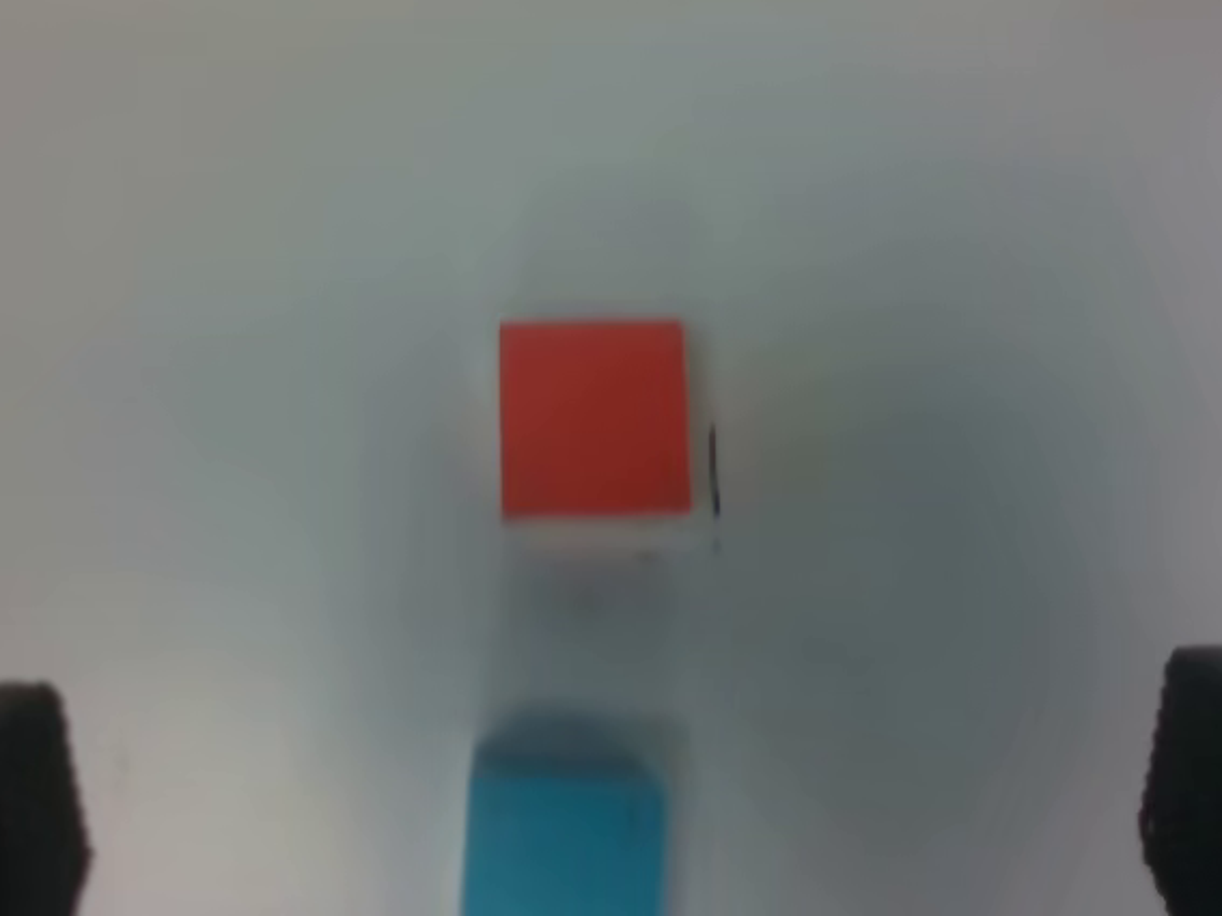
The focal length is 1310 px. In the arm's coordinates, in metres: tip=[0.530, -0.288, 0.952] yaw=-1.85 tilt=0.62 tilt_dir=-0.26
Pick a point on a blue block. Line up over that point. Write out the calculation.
Blue block: pixel (567, 826)
Going straight down, the gripper lands at: (552, 714)
Error right in the image ~ 0.003 m
Error up in the image ~ -0.021 m
Image right, in the arm's axes = (cos(yaw), sin(yaw)) = (cos(-1.85), sin(-1.85)) = (-0.276, -0.961)
Image up, in the arm's axes = (-sin(yaw), cos(yaw)) = (0.961, -0.276)
Move = error right * image right + error up * image up = 0.003 * (-0.276, -0.961) + (-0.021) * (0.961, -0.276) = (-0.021, 0.003) m
New position = tip + move = (0.530, -0.288) + (-0.021, 0.003) = (0.509, -0.285) m
Distance to move = sqrt((-0.021)**2 + 0.003**2) = 0.021 m
Lined up to begin with (within 0.02 m)? 0.021 >= 0.02, so no
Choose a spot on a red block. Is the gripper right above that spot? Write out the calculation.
Red block: pixel (598, 421)
Going straight down, the gripper lands at: (552, 714)
Error right in the image ~ 0.009 m
Error up in the image ~ 0.059 m
Image right, in the arm's axes = (cos(yaw), sin(yaw)) = (cos(-1.85), sin(-1.85)) = (-0.276, -0.961)
Image up, in the arm's axes = (-sin(yaw), cos(yaw)) = (0.961, -0.276)
Move = error right * image right + error up * image up = 0.009 * (-0.276, -0.961) + 0.059 * (0.961, -0.276) = (0.054, -0.025) m
New position = tip + move = (0.530, -0.288) + (0.054, -0.025) = (0.584, -0.313) m
Distance to move = sqrt(0.054**2 + (-0.025)**2) = 0.060 m
Lined up (within 0.02 m)? 0.060 >= 0.02, so no
